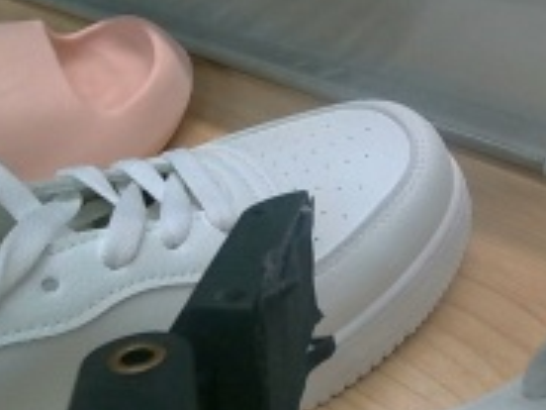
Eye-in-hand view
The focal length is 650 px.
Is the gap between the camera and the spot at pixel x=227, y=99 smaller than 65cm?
Yep
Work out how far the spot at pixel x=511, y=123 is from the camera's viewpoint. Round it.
I'd estimate 29cm.
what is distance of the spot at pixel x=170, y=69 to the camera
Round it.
The camera is 33cm from the spot at pixel x=170, y=69.
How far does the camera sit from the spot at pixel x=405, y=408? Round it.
Approximately 21cm.
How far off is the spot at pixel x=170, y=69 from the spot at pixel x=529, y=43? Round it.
~19cm
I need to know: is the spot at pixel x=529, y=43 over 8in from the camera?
Yep
